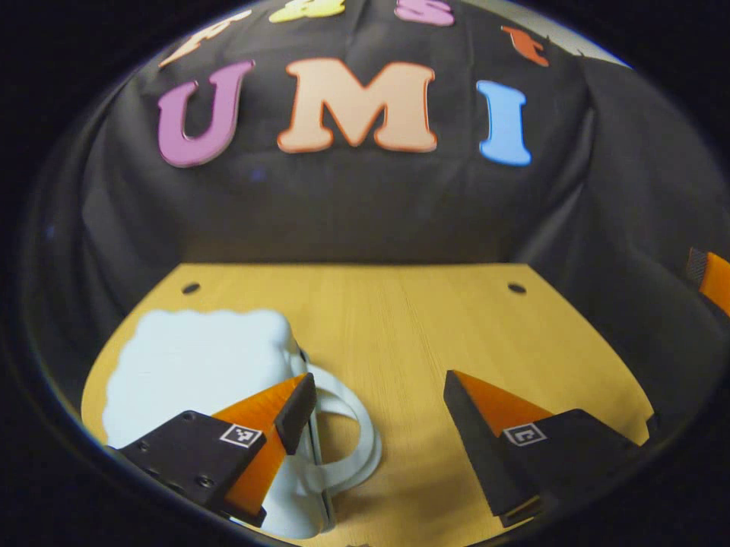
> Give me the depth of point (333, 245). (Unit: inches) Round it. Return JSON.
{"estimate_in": 24}
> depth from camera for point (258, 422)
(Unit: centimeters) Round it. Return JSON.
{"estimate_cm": 8}
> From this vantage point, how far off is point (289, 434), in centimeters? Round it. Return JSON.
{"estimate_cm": 8}
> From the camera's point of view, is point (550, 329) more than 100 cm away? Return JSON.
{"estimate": false}
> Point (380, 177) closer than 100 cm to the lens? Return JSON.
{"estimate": true}
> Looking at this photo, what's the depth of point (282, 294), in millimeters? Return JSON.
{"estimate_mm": 538}
